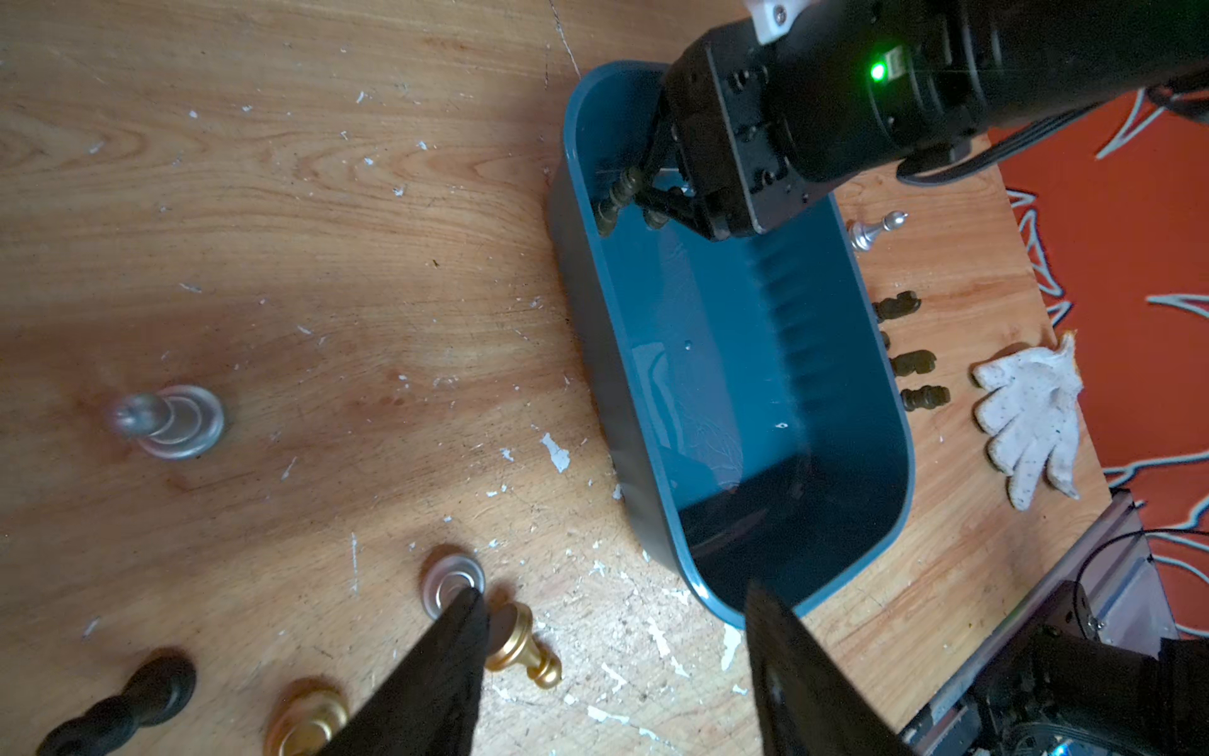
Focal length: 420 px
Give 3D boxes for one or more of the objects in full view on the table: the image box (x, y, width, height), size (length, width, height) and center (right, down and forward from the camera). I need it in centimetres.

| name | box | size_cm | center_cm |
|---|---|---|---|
| silver chess piece | [108, 386, 117, 74] | [2.2, 1.9, 3.8] | [-14.4, 1.3, 14.4] |

